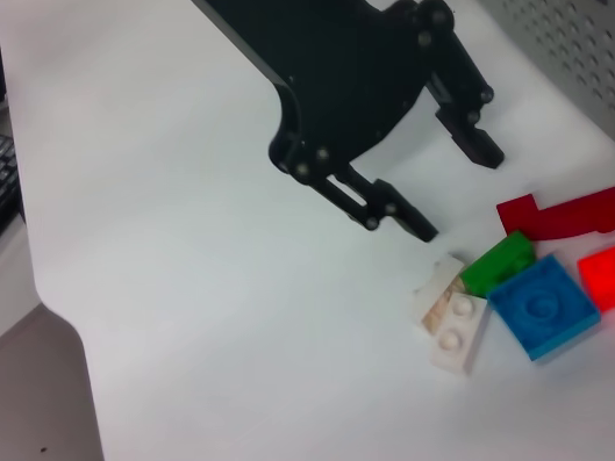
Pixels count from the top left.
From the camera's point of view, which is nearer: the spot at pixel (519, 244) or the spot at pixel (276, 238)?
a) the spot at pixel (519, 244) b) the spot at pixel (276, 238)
a
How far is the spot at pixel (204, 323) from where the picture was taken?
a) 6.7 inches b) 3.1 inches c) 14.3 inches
c
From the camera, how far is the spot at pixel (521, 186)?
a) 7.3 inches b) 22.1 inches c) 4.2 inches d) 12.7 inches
d
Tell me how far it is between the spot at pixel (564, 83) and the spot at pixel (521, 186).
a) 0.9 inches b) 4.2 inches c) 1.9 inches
c
